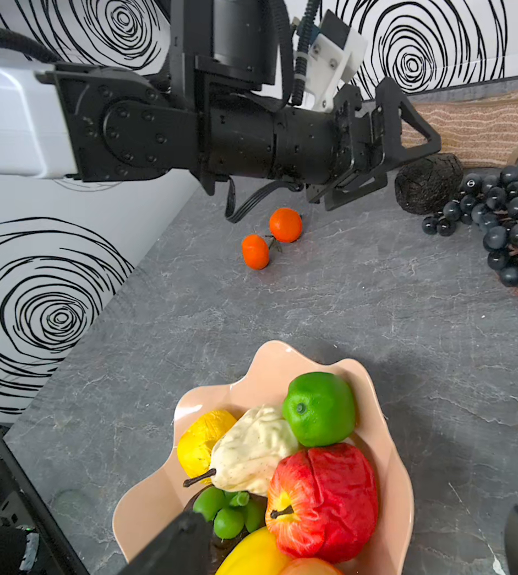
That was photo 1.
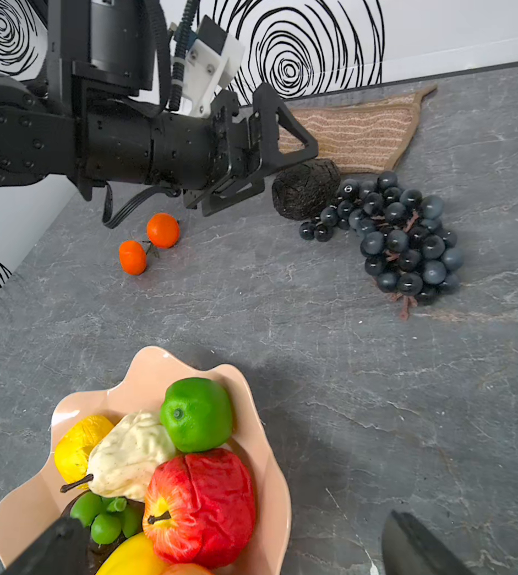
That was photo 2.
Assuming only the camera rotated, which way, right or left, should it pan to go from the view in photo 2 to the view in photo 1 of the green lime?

Left

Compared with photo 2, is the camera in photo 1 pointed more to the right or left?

Left

